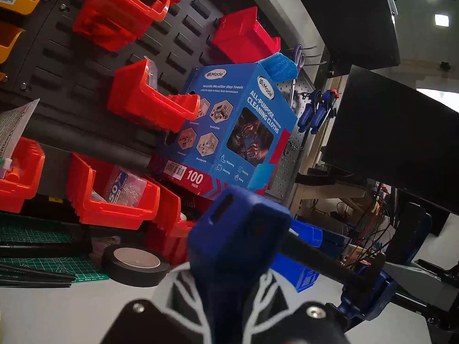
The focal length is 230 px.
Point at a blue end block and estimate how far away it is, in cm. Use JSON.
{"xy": [237, 229], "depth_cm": 7.9}
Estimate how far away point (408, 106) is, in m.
0.67
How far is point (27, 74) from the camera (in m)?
0.29
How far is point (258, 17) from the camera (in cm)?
58.7
